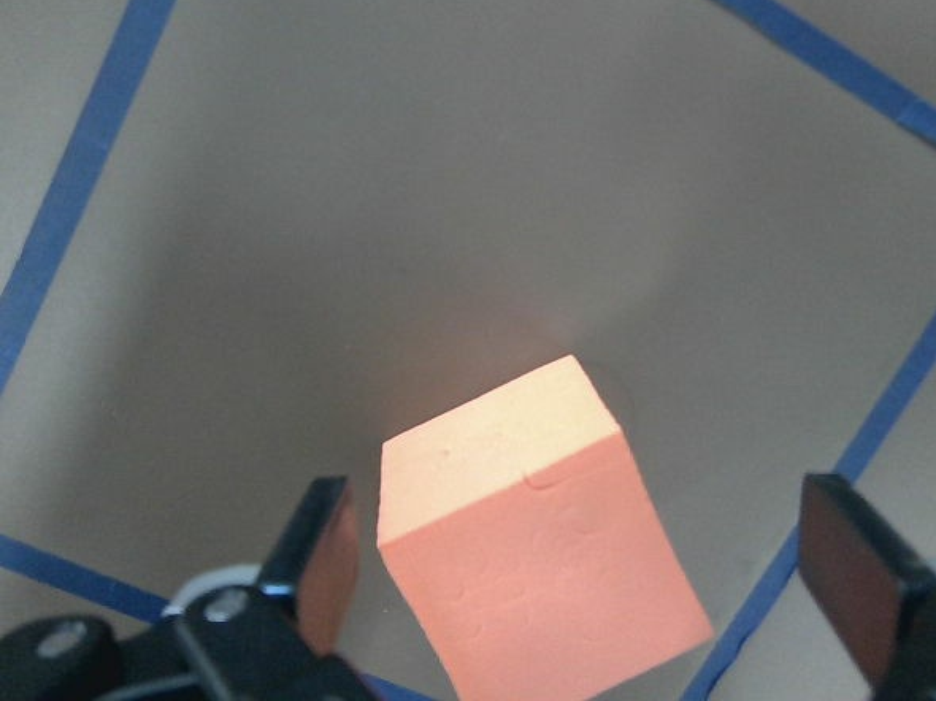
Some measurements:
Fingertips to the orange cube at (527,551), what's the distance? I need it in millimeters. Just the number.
16
